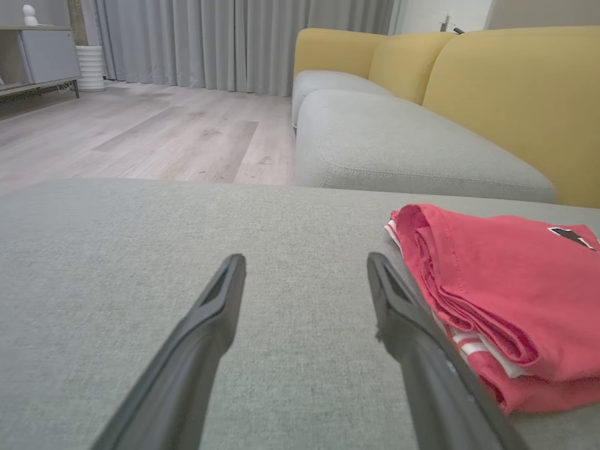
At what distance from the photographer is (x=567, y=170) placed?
67.4 cm

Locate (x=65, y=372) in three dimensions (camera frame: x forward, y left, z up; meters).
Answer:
(0.152, 0.122, -0.077)

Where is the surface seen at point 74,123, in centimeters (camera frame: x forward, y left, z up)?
(182.7, 135.0, 61.0)

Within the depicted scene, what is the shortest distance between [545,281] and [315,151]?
56.5 centimetres

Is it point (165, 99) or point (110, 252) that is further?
point (165, 99)

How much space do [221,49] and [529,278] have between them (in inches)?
146.08

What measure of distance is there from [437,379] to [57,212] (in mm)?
358

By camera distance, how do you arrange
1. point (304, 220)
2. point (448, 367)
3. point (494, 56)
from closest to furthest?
point (448, 367)
point (304, 220)
point (494, 56)

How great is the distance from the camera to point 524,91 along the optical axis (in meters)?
0.836

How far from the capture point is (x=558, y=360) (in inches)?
5.69

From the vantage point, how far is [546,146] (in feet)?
2.430

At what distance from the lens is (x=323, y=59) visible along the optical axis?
8.637 ft

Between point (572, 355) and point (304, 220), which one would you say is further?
point (304, 220)

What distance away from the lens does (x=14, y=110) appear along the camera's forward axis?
1.977m

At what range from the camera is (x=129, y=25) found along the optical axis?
3.119m

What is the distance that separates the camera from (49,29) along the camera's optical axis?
2048mm

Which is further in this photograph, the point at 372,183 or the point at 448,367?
the point at 372,183

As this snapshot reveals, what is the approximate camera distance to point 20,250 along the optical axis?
23.7 cm

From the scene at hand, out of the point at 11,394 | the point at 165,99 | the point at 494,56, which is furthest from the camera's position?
the point at 165,99

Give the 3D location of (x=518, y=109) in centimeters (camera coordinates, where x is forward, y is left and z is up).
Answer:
(84.9, -61.9, 33.0)

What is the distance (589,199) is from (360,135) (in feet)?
1.672

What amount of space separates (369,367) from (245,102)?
10.047 feet

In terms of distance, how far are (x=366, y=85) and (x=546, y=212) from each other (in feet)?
5.442
